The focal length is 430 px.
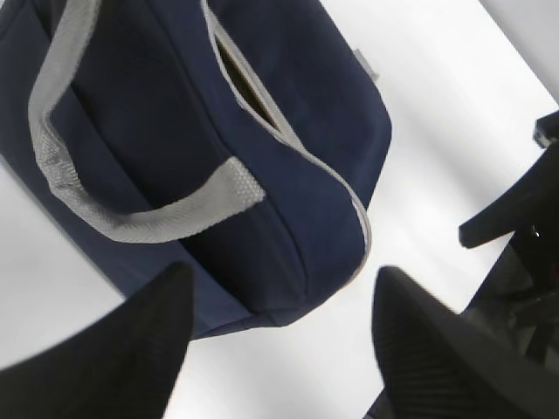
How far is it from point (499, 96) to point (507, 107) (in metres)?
0.021

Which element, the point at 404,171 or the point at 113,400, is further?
the point at 404,171

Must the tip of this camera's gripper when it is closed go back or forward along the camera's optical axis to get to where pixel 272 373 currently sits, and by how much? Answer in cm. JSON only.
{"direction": "forward", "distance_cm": 25.3}

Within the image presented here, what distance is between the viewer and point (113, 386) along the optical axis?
67 mm

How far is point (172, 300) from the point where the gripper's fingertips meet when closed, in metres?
0.035

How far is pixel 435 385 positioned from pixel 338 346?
13.43 inches

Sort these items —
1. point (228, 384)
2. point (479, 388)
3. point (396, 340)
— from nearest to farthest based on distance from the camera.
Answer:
point (479, 388)
point (396, 340)
point (228, 384)

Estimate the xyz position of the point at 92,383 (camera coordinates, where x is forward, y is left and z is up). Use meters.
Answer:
(0.062, 0.027, -0.027)

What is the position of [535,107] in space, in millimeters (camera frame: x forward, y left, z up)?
(657, -389, 133)

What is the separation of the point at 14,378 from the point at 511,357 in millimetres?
80

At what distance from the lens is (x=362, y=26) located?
0.566 meters

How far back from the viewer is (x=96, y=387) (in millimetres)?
61

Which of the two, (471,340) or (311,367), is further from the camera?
(311,367)

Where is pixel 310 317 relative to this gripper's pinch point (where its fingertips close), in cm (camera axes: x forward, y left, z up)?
(28.3, -2.7, -8.3)

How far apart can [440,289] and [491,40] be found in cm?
42.3

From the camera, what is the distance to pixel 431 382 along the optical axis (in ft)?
0.273

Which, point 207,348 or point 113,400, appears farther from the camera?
point 207,348

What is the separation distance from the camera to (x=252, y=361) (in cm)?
37.0

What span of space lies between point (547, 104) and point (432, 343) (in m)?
0.726

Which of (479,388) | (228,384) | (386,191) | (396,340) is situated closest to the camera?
(479,388)

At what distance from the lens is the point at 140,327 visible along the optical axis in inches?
3.22

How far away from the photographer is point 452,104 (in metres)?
0.584

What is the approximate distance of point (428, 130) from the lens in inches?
21.63

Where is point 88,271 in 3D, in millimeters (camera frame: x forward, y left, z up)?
(342, 151, -60)

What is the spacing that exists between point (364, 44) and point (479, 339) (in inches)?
20.76

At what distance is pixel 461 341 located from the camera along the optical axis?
8.0 cm

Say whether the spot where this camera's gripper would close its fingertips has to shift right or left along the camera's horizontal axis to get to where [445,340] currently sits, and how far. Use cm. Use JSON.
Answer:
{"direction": "right", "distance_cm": 2.9}
